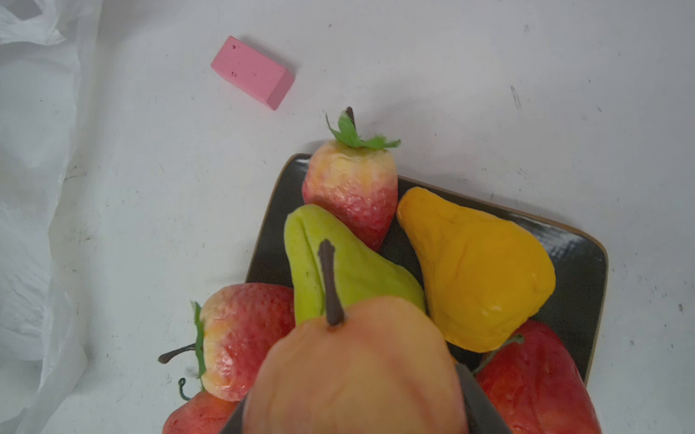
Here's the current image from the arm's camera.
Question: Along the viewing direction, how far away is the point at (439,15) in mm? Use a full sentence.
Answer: The point at (439,15) appears at a camera distance of 228 millimetres.

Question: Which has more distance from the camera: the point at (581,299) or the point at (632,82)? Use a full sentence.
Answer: Ranking the point at (632,82) and the point at (581,299) by depth, the farther comes out as the point at (632,82).

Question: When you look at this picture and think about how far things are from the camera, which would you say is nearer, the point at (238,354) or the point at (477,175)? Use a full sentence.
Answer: The point at (238,354) and the point at (477,175) differ in depth, and the closer of them is the point at (238,354).

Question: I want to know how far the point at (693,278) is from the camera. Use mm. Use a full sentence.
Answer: The camera is separated from the point at (693,278) by 178 millimetres.

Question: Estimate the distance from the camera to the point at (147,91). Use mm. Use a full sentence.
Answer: Looking through the camera, the point at (147,91) is about 267 millimetres away.

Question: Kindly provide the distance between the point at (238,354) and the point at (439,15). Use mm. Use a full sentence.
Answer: The estimated distance from the point at (439,15) to the point at (238,354) is 252 millimetres.

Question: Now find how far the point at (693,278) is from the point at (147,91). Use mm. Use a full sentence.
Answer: Between the point at (147,91) and the point at (693,278), the distance is 405 millimetres.

